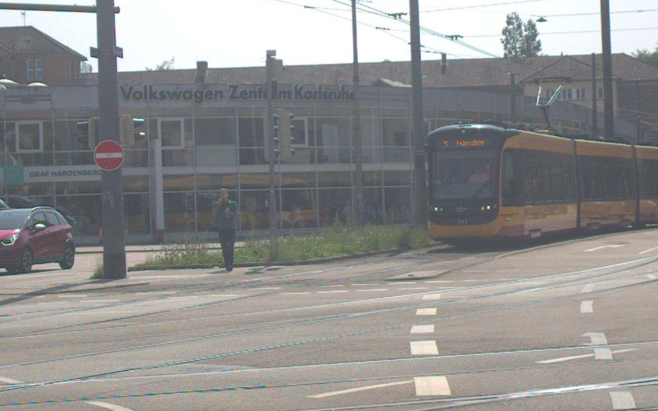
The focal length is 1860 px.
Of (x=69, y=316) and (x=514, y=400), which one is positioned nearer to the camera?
(x=514, y=400)

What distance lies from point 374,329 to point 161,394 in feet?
22.5

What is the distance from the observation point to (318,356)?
17.4 metres

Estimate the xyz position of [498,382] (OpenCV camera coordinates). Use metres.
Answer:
(1.32, 1.36, 14.48)

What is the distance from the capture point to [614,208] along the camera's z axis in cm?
6514

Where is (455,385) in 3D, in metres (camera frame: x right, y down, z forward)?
(0.96, 1.36, 14.21)

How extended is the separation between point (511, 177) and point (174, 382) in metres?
37.0

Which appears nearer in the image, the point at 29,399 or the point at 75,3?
the point at 29,399

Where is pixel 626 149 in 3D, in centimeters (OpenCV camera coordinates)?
(1078, -204, 6773)

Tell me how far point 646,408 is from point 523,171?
3895cm

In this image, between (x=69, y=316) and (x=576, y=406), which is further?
(x=69, y=316)

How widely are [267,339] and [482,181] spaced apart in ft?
102

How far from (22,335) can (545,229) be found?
32561 millimetres

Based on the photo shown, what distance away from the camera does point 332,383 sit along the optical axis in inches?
584

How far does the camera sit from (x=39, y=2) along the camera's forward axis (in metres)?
37.0

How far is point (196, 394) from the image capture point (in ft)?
47.2

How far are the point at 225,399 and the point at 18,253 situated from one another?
97.9 feet

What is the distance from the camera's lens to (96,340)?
66.8ft

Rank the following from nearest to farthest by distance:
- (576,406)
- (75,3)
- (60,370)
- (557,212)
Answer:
(576,406), (60,370), (75,3), (557,212)

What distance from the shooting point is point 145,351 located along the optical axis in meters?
18.6

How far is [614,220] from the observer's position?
6535 centimetres

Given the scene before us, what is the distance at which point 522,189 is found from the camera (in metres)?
51.0

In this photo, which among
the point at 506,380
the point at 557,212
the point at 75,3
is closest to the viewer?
the point at 506,380
